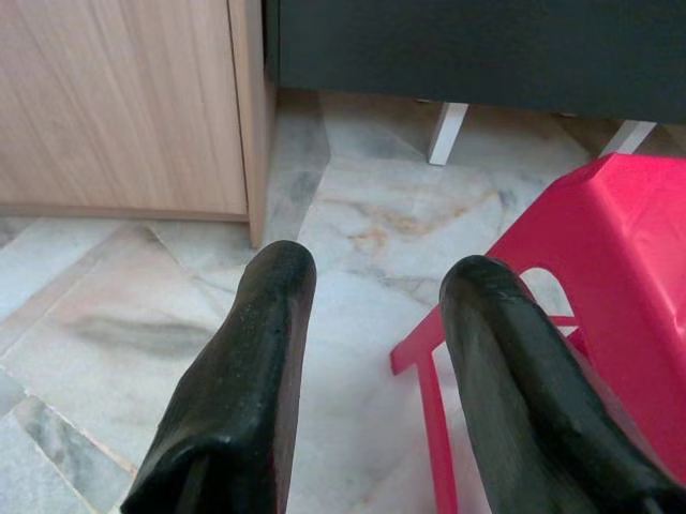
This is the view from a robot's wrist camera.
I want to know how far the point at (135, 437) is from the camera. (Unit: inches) I'd say 23.0 inches.
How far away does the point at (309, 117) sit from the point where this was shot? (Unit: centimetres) 103.9 centimetres or so.
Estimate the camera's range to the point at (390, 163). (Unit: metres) That's 0.979 metres.
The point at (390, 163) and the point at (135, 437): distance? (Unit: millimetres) Around 715 millimetres.
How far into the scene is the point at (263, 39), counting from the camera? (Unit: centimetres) Maybe 65.0 centimetres.
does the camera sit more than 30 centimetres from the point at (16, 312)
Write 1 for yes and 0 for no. 1
